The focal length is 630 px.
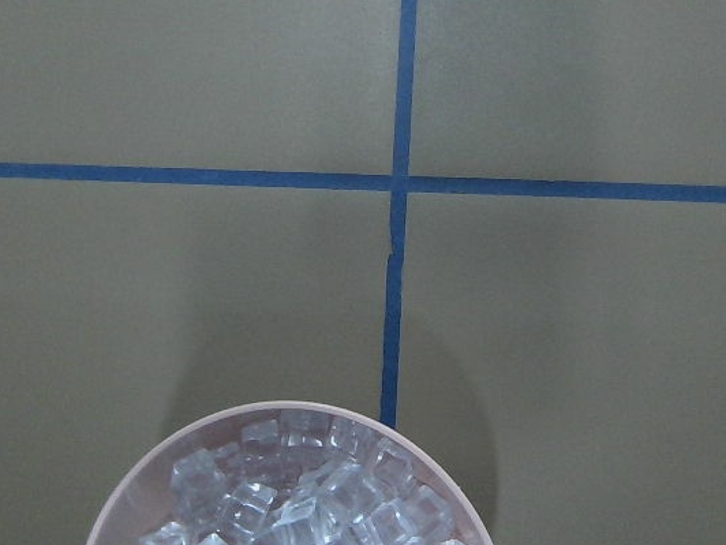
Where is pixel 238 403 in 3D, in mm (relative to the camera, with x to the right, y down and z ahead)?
(-77, 81, 393)

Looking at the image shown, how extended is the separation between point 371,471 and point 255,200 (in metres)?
0.181

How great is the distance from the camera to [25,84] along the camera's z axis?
1.377 feet

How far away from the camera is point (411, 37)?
39.5cm

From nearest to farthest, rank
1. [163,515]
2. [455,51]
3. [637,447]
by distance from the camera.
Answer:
[163,515] → [637,447] → [455,51]

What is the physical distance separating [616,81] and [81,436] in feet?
1.308

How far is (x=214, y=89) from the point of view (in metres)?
0.406

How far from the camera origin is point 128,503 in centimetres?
31.0

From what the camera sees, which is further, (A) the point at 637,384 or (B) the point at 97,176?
(B) the point at 97,176

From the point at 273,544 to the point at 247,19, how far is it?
31.4cm

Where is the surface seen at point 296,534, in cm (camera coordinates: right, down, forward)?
(-3.3, 13.2, 32.2)

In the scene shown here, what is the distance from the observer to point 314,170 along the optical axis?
15.62 inches

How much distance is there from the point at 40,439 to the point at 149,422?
72 millimetres

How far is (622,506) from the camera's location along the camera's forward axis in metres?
0.367

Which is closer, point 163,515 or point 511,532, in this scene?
point 163,515

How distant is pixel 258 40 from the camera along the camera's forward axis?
0.405 meters

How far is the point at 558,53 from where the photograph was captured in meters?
0.385

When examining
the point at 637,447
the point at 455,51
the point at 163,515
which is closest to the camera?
the point at 163,515

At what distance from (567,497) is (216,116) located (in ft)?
1.040

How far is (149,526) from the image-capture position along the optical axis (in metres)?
0.339

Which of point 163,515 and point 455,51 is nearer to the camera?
point 163,515

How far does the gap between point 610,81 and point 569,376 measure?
0.593 ft

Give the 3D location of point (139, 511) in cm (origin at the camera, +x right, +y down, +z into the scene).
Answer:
(-11.3, 12.1, 32.5)
